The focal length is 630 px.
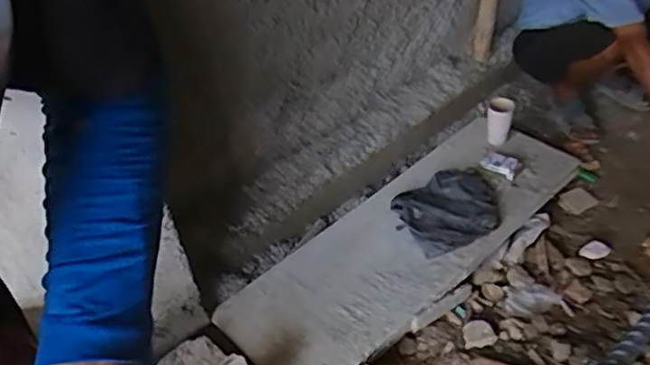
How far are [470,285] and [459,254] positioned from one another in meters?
0.08

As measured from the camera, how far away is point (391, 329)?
1.36 metres

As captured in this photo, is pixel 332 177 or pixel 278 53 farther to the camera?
pixel 332 177

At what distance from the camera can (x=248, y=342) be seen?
4.495ft

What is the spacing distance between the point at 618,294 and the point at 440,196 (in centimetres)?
48.1

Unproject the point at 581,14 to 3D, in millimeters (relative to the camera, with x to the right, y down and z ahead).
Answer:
(681, -445, 1676)

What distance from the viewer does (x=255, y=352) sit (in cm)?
134.9

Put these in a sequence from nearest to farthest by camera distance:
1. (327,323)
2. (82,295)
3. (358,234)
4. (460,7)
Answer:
(82,295), (327,323), (358,234), (460,7)

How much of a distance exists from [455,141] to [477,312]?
1.823 feet

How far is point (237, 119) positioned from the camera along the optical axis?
150.6cm

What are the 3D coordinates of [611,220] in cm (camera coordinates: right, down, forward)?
(75.8, 10.1, 166.7)

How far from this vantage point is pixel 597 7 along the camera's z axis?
162.1 centimetres

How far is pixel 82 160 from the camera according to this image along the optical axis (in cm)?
35.4

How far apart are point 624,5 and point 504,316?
32.46 inches

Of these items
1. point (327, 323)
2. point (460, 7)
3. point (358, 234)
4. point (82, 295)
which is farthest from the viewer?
point (460, 7)

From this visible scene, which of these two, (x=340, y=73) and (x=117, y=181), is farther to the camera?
(x=340, y=73)

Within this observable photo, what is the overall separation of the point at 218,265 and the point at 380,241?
39.9 centimetres

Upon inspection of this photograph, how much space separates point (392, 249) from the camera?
153.1 centimetres

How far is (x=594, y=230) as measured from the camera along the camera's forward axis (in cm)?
163.0

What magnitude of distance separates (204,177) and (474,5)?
982 millimetres

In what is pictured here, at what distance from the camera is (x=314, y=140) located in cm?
168.1

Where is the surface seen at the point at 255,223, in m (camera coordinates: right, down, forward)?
(-0.172, 0.101, 1.559)

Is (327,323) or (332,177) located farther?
(332,177)
